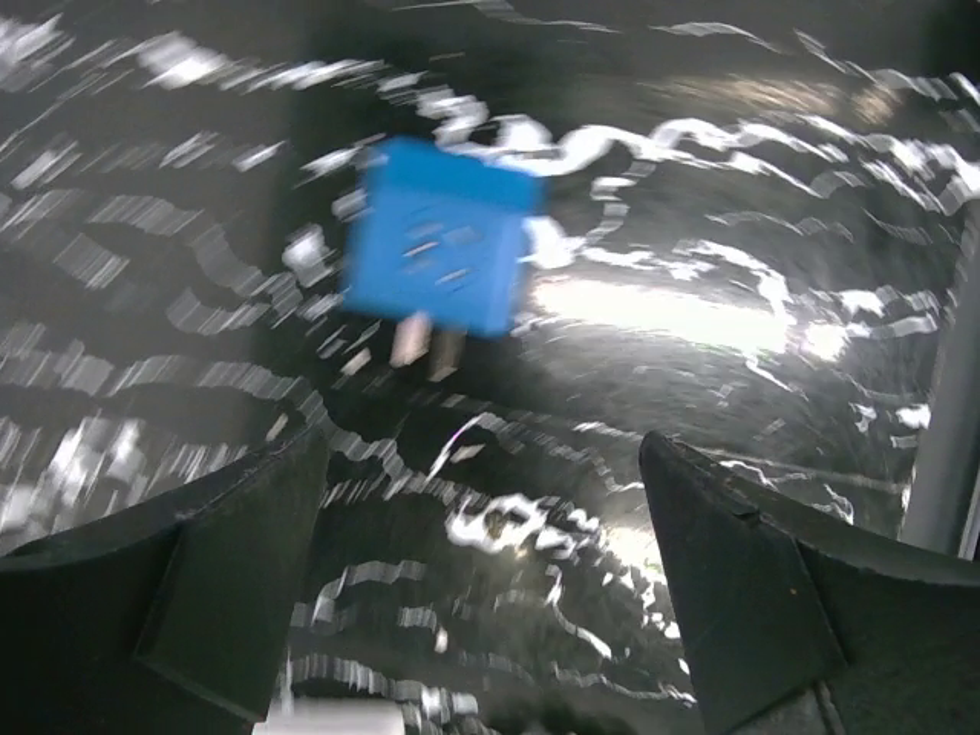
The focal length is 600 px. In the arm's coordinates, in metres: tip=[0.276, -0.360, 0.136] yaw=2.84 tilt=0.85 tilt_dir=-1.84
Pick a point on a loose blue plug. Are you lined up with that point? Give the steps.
Loose blue plug: pixel (443, 254)
Spot straight below the gripper: (498, 410)
Gap right in the picture ≈ -0.018 m
Gap up in the picture ≈ 0.059 m
Picture right, in the arm's axes = (cos(yaw), sin(yaw)) = (cos(2.84), sin(2.84)) = (-0.955, 0.297)
Picture up, in the arm's axes = (-sin(yaw), cos(yaw)) = (-0.297, -0.955)
Move = gap right · picture right + gap up · picture up = -0.018 · (-0.955, 0.297) + 0.059 · (-0.297, -0.955) = (0.000, -0.062) m
Target = tip + move = (0.276, -0.360) + (0.000, -0.062) = (0.276, -0.422) m
Distance to move = √(0.000² + (-0.062)²) = 0.062 m
Lined up (within 0.02 m)? 0.062 ≥ 0.02, so no
